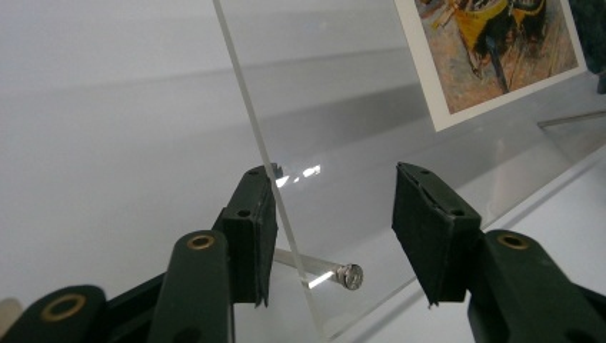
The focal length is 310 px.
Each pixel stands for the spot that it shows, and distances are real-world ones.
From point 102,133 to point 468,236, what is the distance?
0.601 ft

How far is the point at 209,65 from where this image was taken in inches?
9.05

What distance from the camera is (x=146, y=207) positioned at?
5.99 inches

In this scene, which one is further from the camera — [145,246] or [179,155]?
[179,155]

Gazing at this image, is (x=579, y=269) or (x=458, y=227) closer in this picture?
(x=458, y=227)

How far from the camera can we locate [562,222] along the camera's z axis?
8.99 inches

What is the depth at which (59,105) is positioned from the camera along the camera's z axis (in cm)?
17.5

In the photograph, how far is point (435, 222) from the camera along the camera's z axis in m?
0.077

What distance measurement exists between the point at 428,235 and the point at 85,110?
0.630ft

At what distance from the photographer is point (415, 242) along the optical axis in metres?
0.088

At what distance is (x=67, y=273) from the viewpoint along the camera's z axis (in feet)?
0.415

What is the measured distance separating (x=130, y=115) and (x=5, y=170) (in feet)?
0.208

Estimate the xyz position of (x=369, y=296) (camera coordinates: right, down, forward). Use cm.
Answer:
(3.3, 6.1, 15.2)

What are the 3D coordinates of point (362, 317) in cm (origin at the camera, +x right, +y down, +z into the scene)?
(2.8, 6.9, 14.7)

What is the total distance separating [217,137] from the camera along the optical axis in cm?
19.1

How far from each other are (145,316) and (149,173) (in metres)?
0.116

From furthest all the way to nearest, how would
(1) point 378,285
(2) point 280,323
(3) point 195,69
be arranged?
1. (3) point 195,69
2. (1) point 378,285
3. (2) point 280,323
